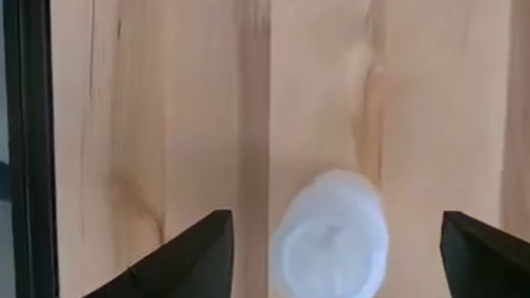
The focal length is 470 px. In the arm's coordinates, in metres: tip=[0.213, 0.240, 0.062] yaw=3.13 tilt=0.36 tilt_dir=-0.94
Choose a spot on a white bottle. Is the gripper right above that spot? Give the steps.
White bottle: pixel (328, 250)
Spot straight below the gripper: (352, 213)
Offset right in the picture ≈ -0.007 m
Offset up in the picture ≈ -0.010 m
Picture right, in the arm's axes = (cos(yaw), sin(yaw)) = (cos(3.13), sin(3.13)) = (-1.000, 0.012)
Picture up, in the arm's axes = (-sin(yaw), cos(yaw)) = (-0.012, -1.000)
Move = offset right × picture right + offset up × picture up = -0.007 × (-1.000, 0.012) + (-0.010) × (-0.012, -1.000) = (0.007, 0.010) m
Goal = tip + move = (0.213, 0.240) + (0.007, 0.010) = (0.220, 0.250) m
Length of the move = √(0.007² + 0.010²) = 0.012 m
Lined up (within 0.02 m)? 0.012 < 0.02, so yes
